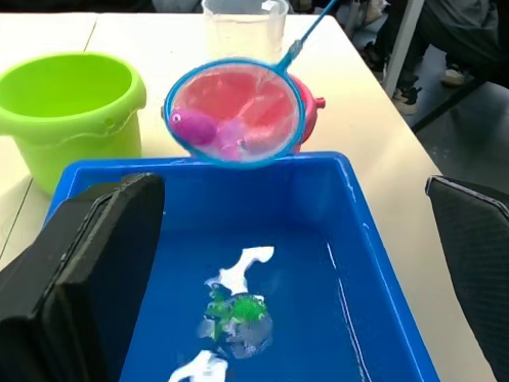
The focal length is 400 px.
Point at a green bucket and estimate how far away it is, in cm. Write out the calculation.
Location: (72, 125)
Edge pixels: (13, 138), (142, 83)
Apparent size = sqrt((142 - 13)^2 + (138 - 83)^2) = 140 px
Actual size ≈ 9.7 cm
Distance = focal length * actual size / apparent size = 400 * 9.7 / 140 = 27.7 cm
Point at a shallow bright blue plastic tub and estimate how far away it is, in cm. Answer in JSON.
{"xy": [347, 349], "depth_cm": 24.3}
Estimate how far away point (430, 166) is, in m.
0.420
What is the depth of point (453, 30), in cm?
121.0
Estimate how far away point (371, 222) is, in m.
0.243
